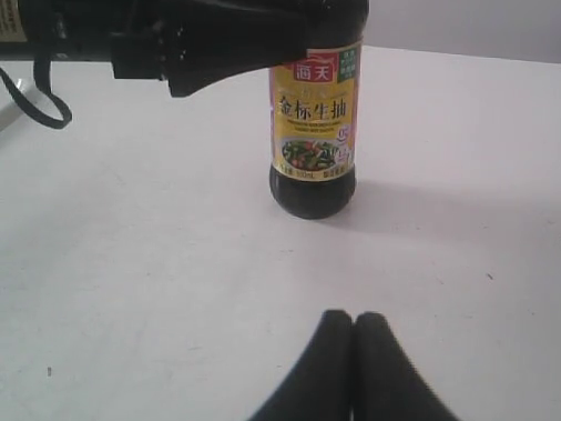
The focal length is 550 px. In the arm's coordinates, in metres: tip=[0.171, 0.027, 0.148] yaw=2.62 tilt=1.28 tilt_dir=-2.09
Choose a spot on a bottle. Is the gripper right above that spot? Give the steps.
Bottle: at (314, 89)
Spot straight below the gripper: below the image
Offset right in the image ~ -0.022 m
Offset up in the image ~ 0.235 m
Image right, in the arm's axes = (cos(yaw), sin(yaw)) = (cos(2.62), sin(2.62)) = (-0.867, 0.498)
Image up, in the arm's axes = (-sin(yaw), cos(yaw)) = (-0.498, -0.867)
Move = offset right * image right + offset up * image up = -0.022 * (-0.867, 0.498) + 0.235 * (-0.498, -0.867) = (-0.098, -0.215) m
Target = tip + move = (0.171, 0.027) + (-0.098, -0.215) = (0.073, -0.188) m
Length of the move = sqrt((-0.098)**2 + (-0.215)**2) = 0.236 m
Lined up (within 0.02 m)? 0.236 >= 0.02, so no
